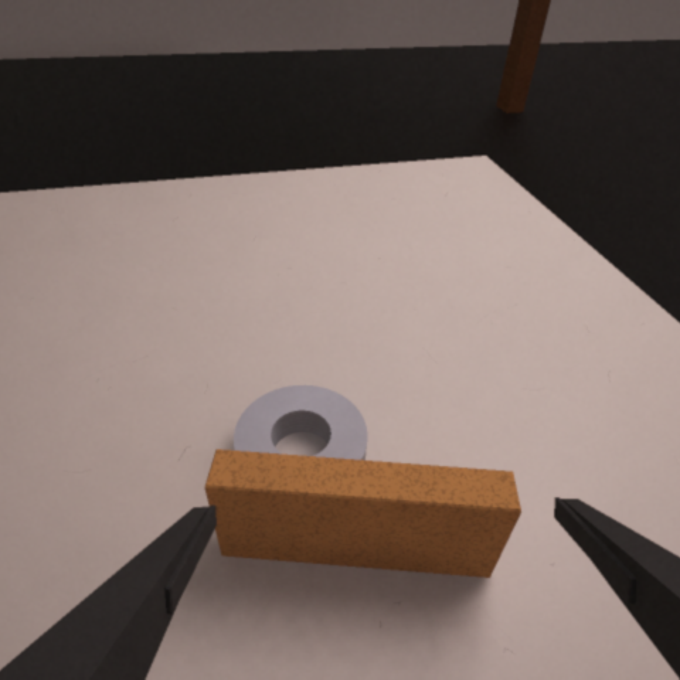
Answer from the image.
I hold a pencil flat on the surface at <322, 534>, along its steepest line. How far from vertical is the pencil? 0°
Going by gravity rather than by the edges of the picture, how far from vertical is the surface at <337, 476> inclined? 90°
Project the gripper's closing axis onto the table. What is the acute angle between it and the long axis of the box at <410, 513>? 5°
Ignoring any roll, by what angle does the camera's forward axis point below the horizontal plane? 41°
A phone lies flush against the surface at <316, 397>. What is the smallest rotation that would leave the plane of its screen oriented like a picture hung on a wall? 90°
